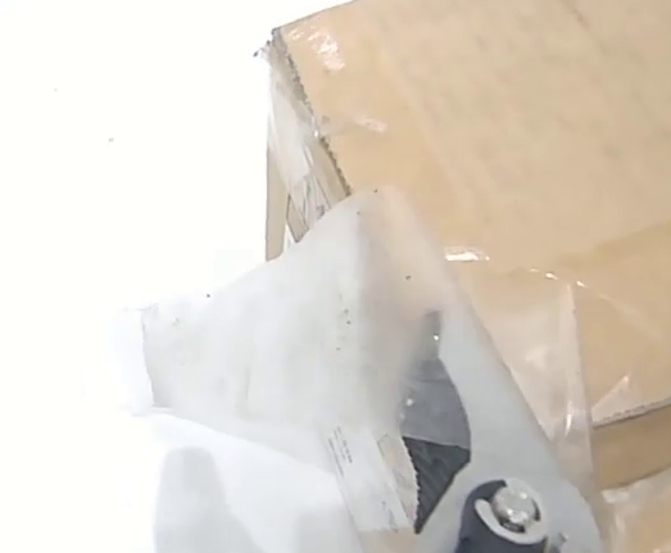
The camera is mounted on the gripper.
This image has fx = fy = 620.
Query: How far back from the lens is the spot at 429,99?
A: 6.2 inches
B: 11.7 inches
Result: A
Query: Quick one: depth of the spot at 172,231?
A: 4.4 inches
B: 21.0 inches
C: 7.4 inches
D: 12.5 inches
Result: D
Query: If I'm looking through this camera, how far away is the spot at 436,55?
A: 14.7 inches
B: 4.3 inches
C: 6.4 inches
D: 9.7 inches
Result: C
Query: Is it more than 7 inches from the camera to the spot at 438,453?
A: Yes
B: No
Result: B
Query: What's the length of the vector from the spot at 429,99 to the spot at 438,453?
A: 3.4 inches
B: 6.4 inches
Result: A
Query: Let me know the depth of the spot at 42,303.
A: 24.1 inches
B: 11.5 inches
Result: B
